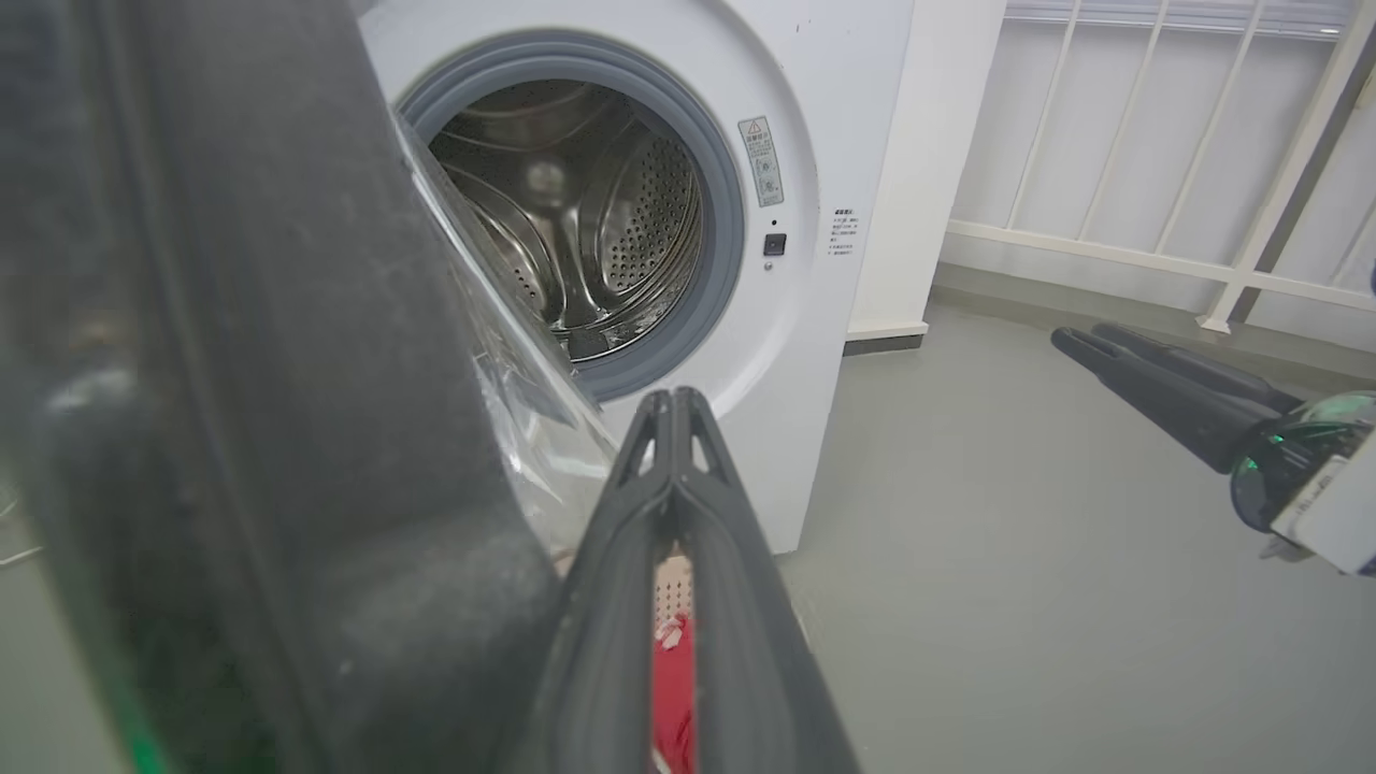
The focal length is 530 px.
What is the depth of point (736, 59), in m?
0.44
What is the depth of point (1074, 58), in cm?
143.3
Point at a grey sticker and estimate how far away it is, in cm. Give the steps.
Position in the image: (759, 162)
Opposite edges: (751, 119), (774, 203)
Size in the image = sqrt((774 - 751)^2 + (203 - 119)^2) = 87 px
True size ≈ 7.9 cm
Depth = focal length * true size / size in the image = 530 * 7.9 / 87 = 48.1 cm
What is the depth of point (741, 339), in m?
0.58
